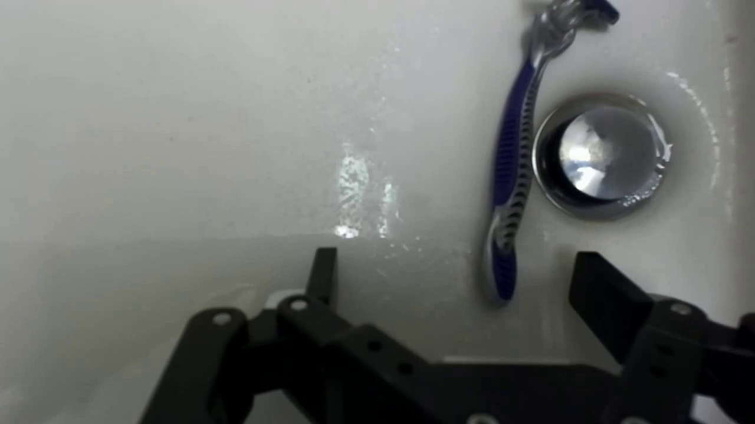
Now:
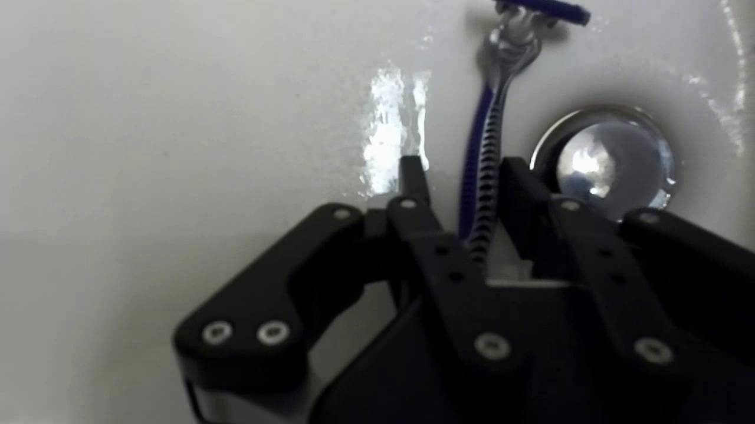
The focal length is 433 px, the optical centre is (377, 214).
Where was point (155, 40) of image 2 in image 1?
out of view
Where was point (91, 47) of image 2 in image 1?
out of view
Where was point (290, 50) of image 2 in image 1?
out of view
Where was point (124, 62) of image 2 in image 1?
out of view
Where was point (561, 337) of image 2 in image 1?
on the gripper
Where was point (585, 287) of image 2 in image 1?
on the gripper
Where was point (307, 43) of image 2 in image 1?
out of view
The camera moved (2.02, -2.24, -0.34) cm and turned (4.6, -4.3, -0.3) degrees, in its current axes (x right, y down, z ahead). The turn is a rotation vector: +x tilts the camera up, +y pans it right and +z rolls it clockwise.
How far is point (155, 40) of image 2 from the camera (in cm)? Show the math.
Match in image 1: out of view, so can't triangulate
Depth by eye ≈ 18.7 cm
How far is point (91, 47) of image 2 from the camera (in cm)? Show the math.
Match in image 1: out of view, so can't triangulate
Depth by eye ≈ 18.6 cm
